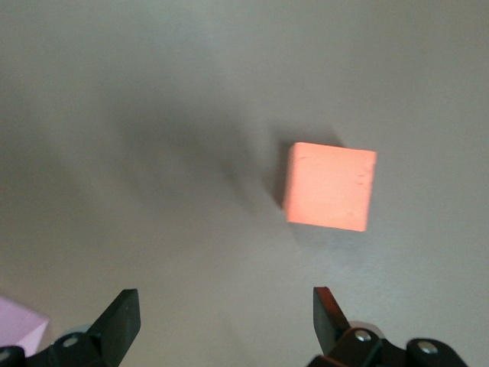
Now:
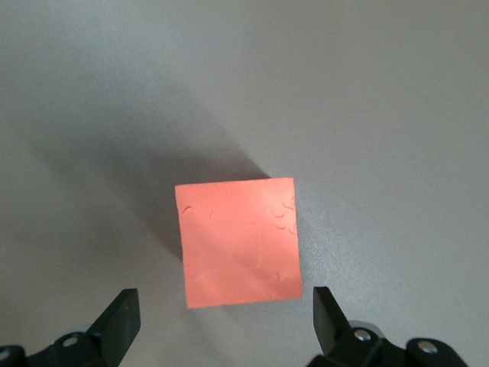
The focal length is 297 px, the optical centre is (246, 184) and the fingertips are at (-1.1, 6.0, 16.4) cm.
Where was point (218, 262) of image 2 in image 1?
[314, 196]
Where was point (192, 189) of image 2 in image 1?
[308, 146]
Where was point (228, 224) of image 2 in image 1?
[326, 173]
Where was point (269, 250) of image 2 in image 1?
[348, 196]
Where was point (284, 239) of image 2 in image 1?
[360, 191]
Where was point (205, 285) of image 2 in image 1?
[303, 209]
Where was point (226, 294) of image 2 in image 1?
[315, 218]
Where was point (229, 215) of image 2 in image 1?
[328, 168]
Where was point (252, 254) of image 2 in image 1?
[337, 197]
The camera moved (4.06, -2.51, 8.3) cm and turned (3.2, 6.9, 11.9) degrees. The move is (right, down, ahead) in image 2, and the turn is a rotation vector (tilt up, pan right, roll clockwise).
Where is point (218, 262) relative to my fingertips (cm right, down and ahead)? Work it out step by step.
In image 1: (314, 196)
Lens distortion: small
Without the rotation = (314, 196) rotated by (-3.2, -6.9, -11.9) degrees = (280, 202)
Disparity in x = 280 - 218 = 62 px
Pixels from centre = 280 - 246 = 34 px
Depth = (focal length * move right - pixels from centre * move ahead) / disparity = (297 * 4.06 - 34 * 8.3) / 62 = (1205.82 - 282.2) / 62 = 923.62 / 62 = 14.9 cm
Right of the camera = (x - centre x) * depth / focal length = (218 - 246) * 14.9 / 297 = -1.4 cm
Down from the camera = (y - centre y) * depth / focal length = (262 - 184) * 14.9 / 297 = 3.9 cm
From the fingertips = (right, down, depth) - fingertips = (-1.4, 3.9, 14.9) - (-1.1, 6.0, 16.4) = (-0.3, -2.1, -1.5) cm
If I closed now, would that point be between the fingertips? no
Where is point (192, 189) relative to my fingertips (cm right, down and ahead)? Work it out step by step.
In image 1: (308, 146)
Lens distortion: small
Without the rotation = (308, 146) rotated by (-3.2, -6.9, -11.9) degrees = (264, 155)
Disparity in x = 264 - 192 = 72 px
Pixels from centre = 264 - 246 = 18 px
Depth = (focal length * move right - pixels from centre * move ahead) / disparity = (297 * 4.06 - 18 * 8.3) / 72 = (1205.82 - 149.4) / 72 = 1056.42 / 72 = 14.7 cm
Right of the camera = (x - centre x) * depth / focal length = (192 - 246) * 14.7 / 297 = -2.7 cm
Down from the camera = (y - centre y) * depth / focal length = (189 - 184) * 14.7 / 297 = 0.2 cm
From the fingertips = (right, down, depth) - fingertips = (-2.7, 0.2, 14.7) - (-1.1, 6.0, 16.4) = (-1.6, -5.8, -1.7) cm
If I closed now, would that point be between the fingertips? no
